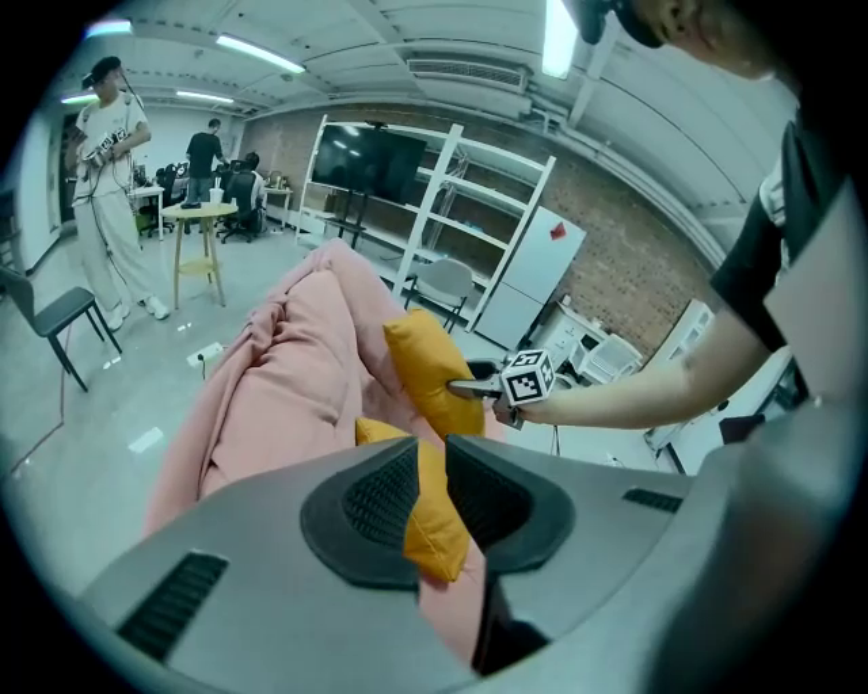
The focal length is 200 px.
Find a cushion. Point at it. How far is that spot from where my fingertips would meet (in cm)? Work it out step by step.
Where the fingertips would meet: pixel (443, 435), depth ≈ 11.0 cm
Cushion: pixel (426, 358), depth ≈ 38.9 cm
Forward = object depth - fingertip depth = 38.9 - 11.0 = 27.9 cm
Right of the fingertips ≈ -1.3 cm
Down from the fingertips ≈ -2.0 cm
Total distance = √(forward² + right² + down²) = √(27.9² + (-1.3)² + (-2.0)²) = 28.0 cm
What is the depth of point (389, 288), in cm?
250.4
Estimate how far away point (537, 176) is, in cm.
156.3
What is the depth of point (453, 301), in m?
1.653
